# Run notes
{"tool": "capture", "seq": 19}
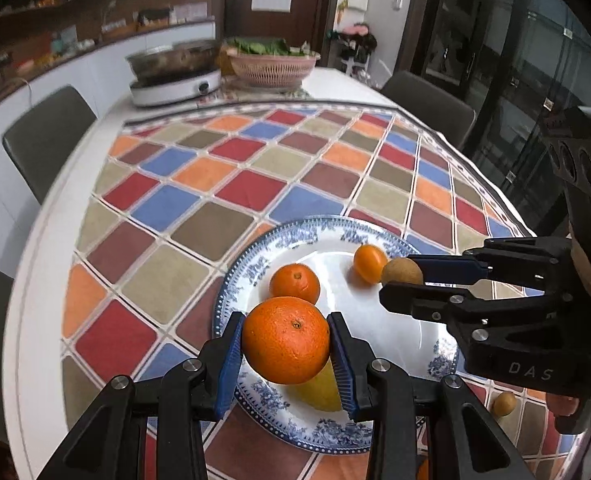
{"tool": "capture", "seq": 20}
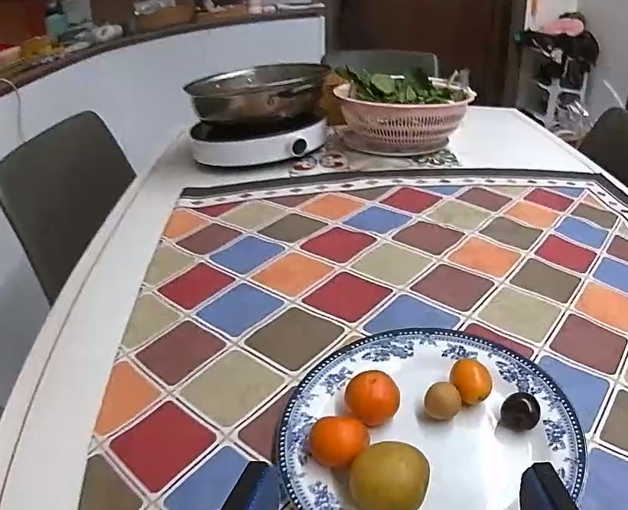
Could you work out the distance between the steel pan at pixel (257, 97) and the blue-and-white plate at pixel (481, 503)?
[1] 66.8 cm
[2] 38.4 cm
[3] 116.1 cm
1
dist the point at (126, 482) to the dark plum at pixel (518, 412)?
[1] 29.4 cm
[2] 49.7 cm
1
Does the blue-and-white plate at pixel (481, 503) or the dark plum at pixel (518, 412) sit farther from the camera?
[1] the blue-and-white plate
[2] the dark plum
2
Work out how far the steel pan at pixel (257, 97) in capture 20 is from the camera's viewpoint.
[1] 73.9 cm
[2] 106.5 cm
1
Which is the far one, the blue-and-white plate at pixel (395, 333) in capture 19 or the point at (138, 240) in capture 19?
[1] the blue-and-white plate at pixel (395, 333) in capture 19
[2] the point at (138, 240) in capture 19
2
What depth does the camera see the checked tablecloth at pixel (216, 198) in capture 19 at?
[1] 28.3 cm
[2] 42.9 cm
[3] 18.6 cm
1
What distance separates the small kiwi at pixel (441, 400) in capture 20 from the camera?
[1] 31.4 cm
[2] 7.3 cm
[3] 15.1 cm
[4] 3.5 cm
1
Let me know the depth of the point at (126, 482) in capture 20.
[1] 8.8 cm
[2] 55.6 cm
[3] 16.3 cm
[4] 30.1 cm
4
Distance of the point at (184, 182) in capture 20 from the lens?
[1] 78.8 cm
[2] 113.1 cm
1
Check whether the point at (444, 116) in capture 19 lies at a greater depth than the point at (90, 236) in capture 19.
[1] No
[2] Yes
2
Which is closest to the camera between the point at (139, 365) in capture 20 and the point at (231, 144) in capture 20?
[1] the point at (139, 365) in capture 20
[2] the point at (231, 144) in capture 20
1
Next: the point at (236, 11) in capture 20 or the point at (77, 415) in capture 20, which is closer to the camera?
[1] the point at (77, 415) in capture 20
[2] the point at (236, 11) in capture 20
1
